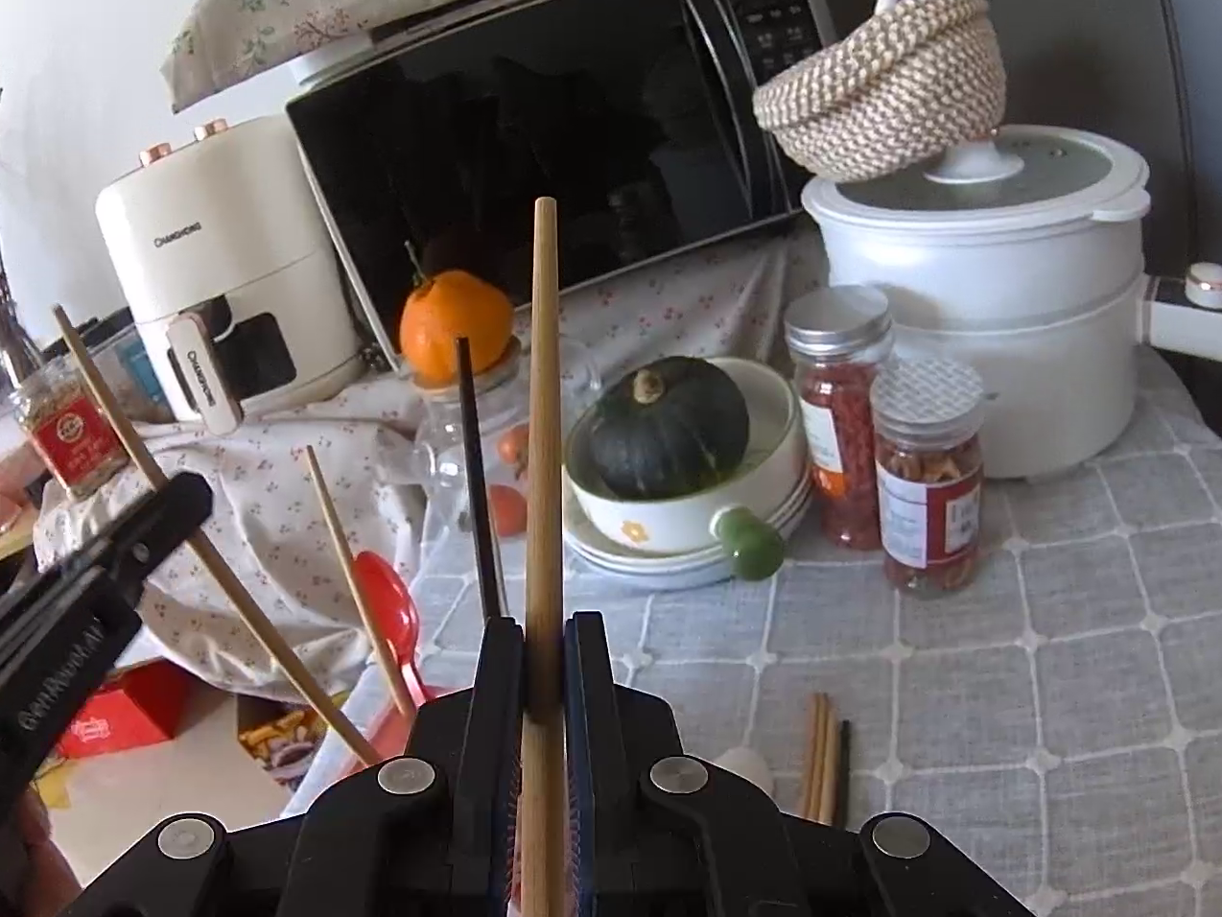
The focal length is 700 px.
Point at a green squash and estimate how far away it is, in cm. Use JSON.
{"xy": [667, 432], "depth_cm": 39.1}
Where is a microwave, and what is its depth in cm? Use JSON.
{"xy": [602, 85], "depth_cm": 51.8}
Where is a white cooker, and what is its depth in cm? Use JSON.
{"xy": [1002, 249], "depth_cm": 29.2}
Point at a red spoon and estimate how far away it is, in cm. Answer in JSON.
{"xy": [389, 596], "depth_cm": 27.9}
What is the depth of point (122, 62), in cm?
68.0
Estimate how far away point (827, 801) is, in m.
0.260
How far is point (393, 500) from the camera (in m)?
0.637
